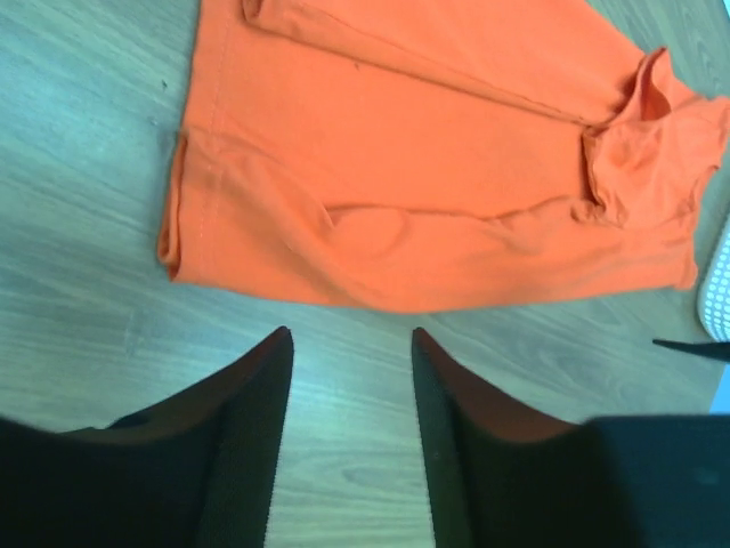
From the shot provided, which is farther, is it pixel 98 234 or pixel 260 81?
pixel 260 81

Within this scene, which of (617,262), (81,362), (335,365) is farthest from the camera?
(617,262)

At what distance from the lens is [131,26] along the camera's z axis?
0.193 m

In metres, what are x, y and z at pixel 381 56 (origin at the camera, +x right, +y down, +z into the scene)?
(0.008, -0.133, 0.263)

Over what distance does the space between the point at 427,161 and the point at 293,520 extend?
25.6 centimetres

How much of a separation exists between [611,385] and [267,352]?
535 mm

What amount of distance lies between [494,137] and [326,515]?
0.300 m

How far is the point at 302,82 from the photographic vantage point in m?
0.240

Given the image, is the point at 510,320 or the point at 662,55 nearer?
the point at 510,320

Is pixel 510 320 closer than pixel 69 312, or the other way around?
pixel 69 312

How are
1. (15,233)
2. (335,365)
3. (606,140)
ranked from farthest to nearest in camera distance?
(606,140) > (335,365) > (15,233)

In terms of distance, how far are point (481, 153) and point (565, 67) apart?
0.111 meters

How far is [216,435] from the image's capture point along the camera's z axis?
0.247 ft

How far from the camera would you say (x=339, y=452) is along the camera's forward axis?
0.309 meters

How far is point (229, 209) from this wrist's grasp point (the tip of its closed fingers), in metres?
0.114

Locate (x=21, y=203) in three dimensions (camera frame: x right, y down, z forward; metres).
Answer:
(-0.144, -0.032, 0.183)

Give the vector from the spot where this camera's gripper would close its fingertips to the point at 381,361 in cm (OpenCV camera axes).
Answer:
(1.5, 4.1, 16.5)

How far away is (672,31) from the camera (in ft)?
1.479

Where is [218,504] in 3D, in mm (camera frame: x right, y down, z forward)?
(-26, 39, 76)

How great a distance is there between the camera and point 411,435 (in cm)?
34.8

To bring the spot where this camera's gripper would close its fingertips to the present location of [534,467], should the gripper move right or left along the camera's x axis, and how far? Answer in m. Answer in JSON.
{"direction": "right", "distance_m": 0.023}

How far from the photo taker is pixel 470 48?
30.2 cm

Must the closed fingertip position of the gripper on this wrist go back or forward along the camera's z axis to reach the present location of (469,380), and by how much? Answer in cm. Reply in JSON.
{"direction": "back", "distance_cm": 5.3}

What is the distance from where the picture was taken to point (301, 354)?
27.6cm

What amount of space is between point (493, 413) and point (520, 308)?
0.338 metres

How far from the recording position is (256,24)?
0.218 meters

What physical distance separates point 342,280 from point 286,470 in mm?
129
